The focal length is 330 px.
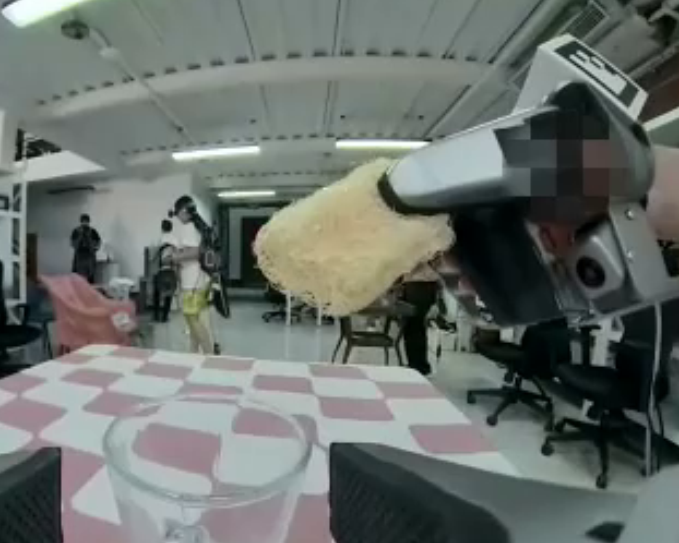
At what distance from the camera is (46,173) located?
3737mm

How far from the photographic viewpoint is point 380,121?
4458mm

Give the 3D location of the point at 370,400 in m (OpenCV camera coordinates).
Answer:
(0.045, 0.163, 0.427)

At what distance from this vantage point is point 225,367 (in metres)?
0.49

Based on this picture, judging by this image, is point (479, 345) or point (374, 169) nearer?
point (374, 169)

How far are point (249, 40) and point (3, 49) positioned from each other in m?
2.19

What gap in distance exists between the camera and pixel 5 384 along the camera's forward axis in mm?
257

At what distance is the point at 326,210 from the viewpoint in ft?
0.47

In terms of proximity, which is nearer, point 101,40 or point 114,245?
point 101,40

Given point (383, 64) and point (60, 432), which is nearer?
point (60, 432)

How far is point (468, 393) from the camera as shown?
261.9cm

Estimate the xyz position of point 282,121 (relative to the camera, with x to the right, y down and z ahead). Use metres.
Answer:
(-0.653, -2.028, 4.257)

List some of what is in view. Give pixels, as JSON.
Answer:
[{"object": "cup", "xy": [206, 528]}]

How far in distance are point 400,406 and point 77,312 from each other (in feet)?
8.06

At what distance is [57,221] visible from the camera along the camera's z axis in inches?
157.16

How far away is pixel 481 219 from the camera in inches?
7.10

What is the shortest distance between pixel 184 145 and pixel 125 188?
117.6cm

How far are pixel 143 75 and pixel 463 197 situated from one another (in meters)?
3.69
